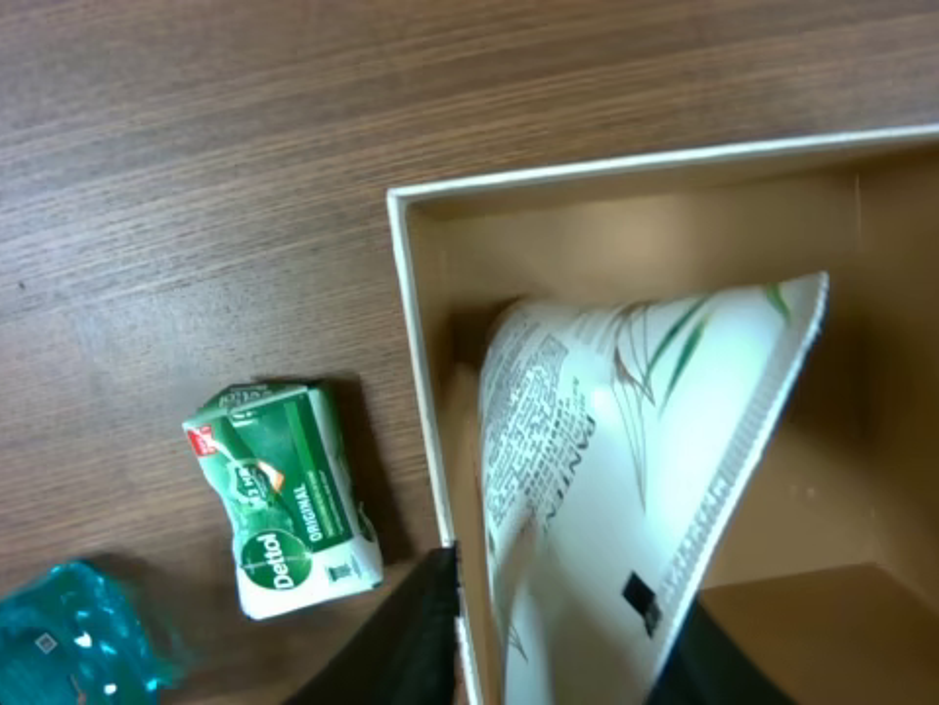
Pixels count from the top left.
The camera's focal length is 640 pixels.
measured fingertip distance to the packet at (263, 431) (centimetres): 18.4
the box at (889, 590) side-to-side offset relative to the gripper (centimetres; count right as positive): 14.8
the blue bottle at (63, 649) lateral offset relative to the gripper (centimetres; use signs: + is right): -18.4
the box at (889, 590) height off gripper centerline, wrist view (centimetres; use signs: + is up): -13.9
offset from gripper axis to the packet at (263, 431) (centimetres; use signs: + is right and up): (-11.0, -6.2)
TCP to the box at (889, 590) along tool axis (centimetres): 12.9
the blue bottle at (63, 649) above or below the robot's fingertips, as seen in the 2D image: below
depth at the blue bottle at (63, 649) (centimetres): 23.8
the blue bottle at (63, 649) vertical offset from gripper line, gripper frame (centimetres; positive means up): -13.3
